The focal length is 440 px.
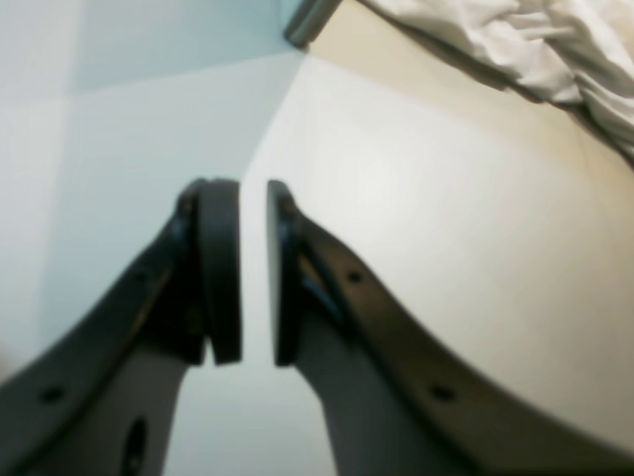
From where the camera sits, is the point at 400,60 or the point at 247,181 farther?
the point at 400,60

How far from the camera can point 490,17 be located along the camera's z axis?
491 millimetres

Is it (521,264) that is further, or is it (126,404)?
(521,264)

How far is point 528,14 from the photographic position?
1.740 ft

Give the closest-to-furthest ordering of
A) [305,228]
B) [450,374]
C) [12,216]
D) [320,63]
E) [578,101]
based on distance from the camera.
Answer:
[450,374] < [305,228] < [12,216] < [320,63] < [578,101]

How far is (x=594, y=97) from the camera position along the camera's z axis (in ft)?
1.850

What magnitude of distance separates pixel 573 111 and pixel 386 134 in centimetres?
33.1

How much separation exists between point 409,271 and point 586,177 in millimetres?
325

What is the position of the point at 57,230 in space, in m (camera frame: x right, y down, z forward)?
(-0.139, -0.004, 0.215)

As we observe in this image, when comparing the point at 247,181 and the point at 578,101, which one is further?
the point at 578,101

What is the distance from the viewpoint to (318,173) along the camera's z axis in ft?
1.085

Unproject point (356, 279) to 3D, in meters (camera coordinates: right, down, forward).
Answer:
(0.007, 0.008, 0.086)

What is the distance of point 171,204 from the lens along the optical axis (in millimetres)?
257

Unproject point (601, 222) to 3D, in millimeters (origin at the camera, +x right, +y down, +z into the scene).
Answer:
(310, -17, 534)

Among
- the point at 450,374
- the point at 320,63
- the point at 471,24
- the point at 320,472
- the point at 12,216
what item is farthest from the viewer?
the point at 471,24

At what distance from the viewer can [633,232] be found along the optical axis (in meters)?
0.566

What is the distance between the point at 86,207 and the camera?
228mm

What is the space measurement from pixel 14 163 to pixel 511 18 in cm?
51.6

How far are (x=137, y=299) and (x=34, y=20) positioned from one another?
10.48 inches

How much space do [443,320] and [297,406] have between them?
14.4cm

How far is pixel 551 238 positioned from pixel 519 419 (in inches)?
18.04

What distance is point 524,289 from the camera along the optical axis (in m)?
0.418

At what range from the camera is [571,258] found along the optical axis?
1.565 feet
